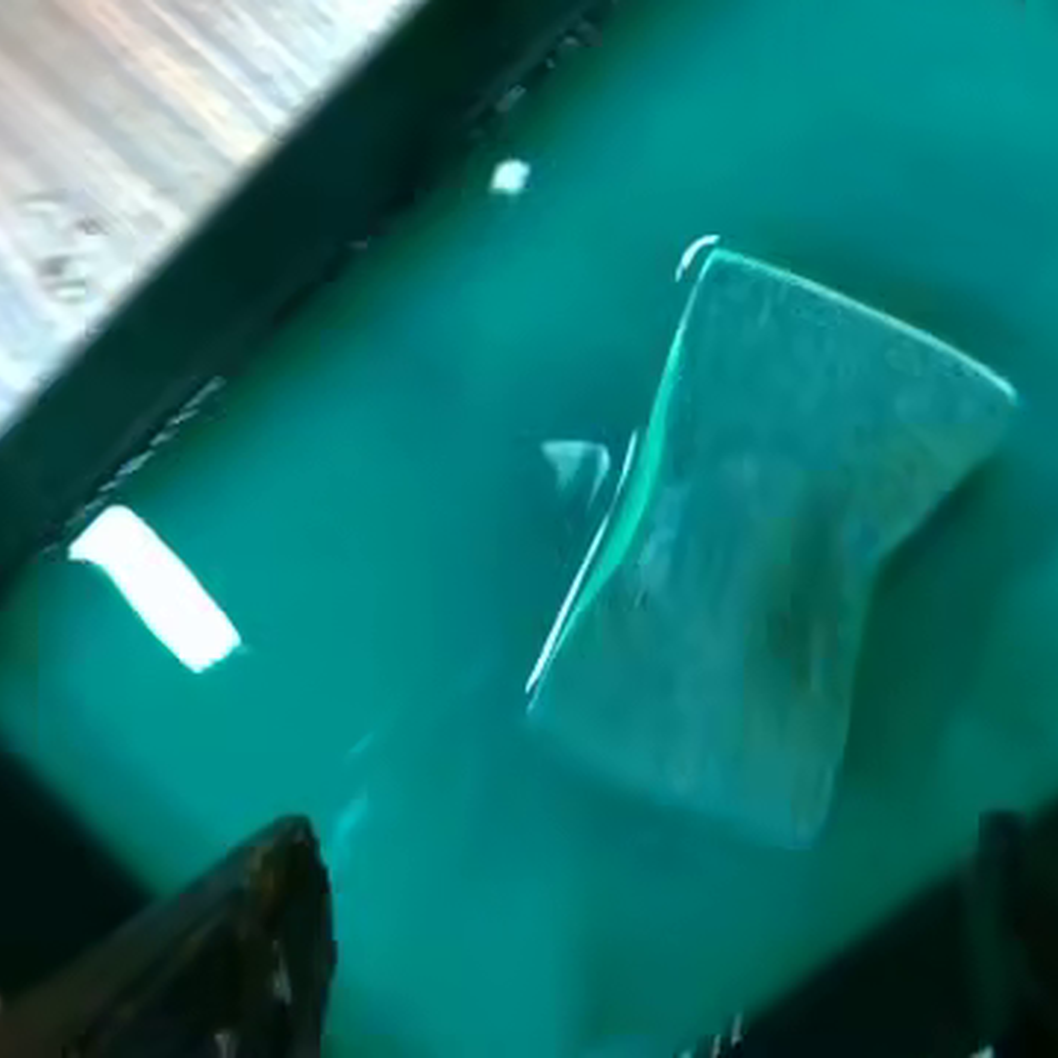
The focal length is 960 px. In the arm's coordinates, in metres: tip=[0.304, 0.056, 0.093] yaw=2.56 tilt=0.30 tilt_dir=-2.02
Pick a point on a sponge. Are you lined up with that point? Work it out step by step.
Sponge: at (771, 559)
Going straight down, the gripper lands at: (664, 660)
Gap right in the image ~ 0.018 m
Gap up in the image ~ 0.018 m
Image right, in the arm's axes = (cos(yaw), sin(yaw)) = (cos(2.56), sin(2.56)) = (-0.836, 0.549)
Image up, in the arm's axes = (-sin(yaw), cos(yaw)) = (-0.549, -0.836)
Move = gap right * image right + gap up * image up = 0.018 * (-0.836, 0.549) + 0.018 * (-0.549, -0.836) = (-0.025, -0.005) m
New position = tip + move = (0.304, 0.056) + (-0.025, -0.005) = (0.279, 0.051) m
Length of the move = sqrt((-0.025)**2 + (-0.005)**2) = 0.025 m
Lined up (within 0.02 m)? 0.025 >= 0.02, so no
